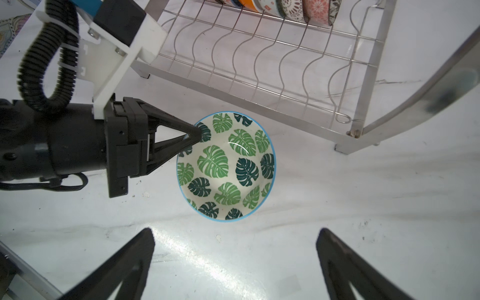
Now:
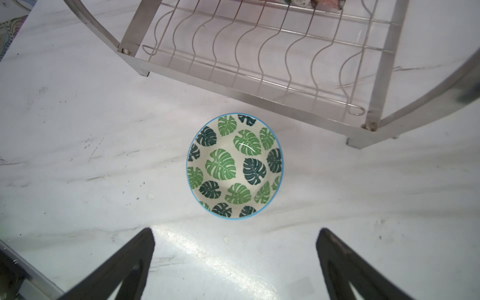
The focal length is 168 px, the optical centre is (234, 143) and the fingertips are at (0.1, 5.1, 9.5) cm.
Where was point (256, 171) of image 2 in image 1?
[249, 173]
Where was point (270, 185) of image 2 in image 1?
[260, 191]
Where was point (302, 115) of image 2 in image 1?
[293, 121]
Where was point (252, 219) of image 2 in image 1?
[244, 218]
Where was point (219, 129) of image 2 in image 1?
[213, 125]
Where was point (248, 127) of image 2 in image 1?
[243, 127]
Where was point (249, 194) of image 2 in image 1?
[239, 195]
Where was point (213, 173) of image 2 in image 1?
[205, 170]
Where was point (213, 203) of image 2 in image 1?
[201, 202]
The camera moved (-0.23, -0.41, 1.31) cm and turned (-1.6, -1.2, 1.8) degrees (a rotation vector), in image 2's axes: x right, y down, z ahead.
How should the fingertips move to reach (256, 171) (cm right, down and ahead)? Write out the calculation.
Match in image 1: (249, 173)
Lens distortion: small
Corrected for the turn = (249, 173) rotated by (1.6, 1.2, -1.8) degrees = (253, 168)
Parallax in x = 253 - 256 = -3 px, too small to triangulate
Estimated depth ≈ 24.3 cm
Right of the camera ≈ 3.3 cm
Down from the camera ≈ 3.8 cm
From the fingertips = (right, down, depth) - fingertips = (3.3, 3.8, 24.3) - (0.1, 5.1, 9.5) = (3.2, -1.3, 14.8) cm
Would the fingertips close on that exact spot? no
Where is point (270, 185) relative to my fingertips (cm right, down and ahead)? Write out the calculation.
Match in image 1: (260, 191)
Lens distortion: small
Corrected for the turn = (260, 191) rotated by (1.6, 1.2, -1.8) degrees = (265, 185)
Parallax in x = 265 - 270 = -5 px, too small to triangulate
Estimated depth ≈ 20.5 cm
Right of the camera ≈ 4.4 cm
Down from the camera ≈ 4.8 cm
From the fingertips = (right, down, depth) - fingertips = (4.4, 4.8, 20.5) - (0.1, 5.1, 9.5) = (4.3, -0.3, 11.0) cm
Would the fingertips close on that exact spot? no
